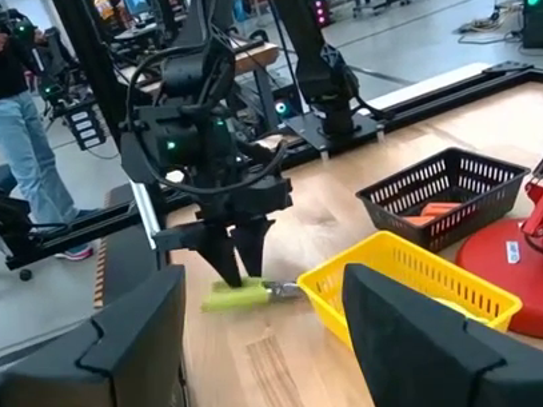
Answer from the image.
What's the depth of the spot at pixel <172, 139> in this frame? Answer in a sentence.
It's roughly 0.422 m from the lens.

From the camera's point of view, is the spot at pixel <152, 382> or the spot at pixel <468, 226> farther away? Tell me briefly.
The spot at pixel <468, 226>, by depth.

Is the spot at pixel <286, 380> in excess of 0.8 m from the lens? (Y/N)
N

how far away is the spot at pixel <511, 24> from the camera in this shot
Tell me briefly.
Around 4.005 m.

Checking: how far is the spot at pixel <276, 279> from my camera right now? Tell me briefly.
Looks like 0.521 m.

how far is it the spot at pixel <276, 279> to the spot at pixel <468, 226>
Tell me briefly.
0.221 m

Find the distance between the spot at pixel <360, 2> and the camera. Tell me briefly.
5.928 m from the camera.

